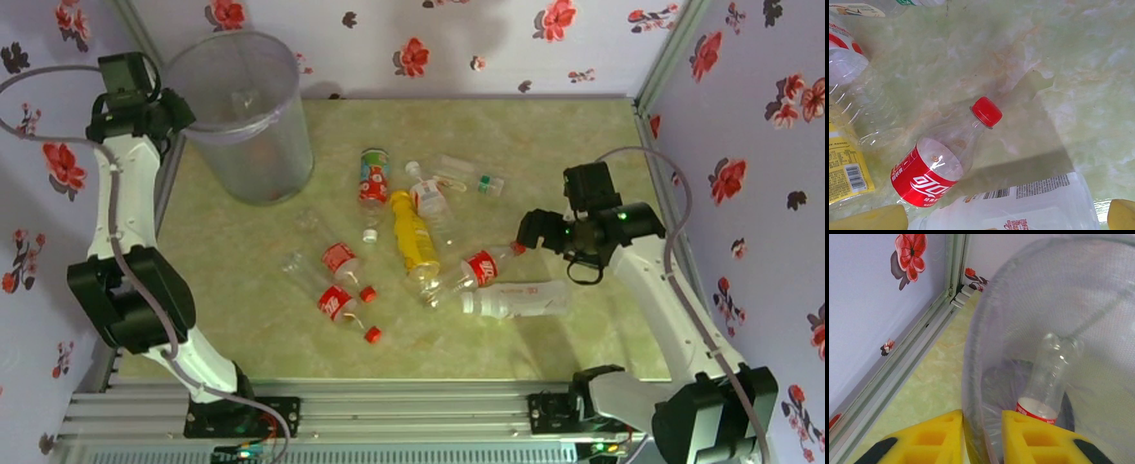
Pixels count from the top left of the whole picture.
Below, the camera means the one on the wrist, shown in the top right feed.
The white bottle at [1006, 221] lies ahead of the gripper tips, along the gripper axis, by 0.068 metres.
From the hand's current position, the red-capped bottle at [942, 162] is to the left.
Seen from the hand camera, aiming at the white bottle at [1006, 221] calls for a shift down.
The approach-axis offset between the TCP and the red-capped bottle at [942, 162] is 0.110 metres.
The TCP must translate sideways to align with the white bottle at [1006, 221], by 0.002 metres to the right.
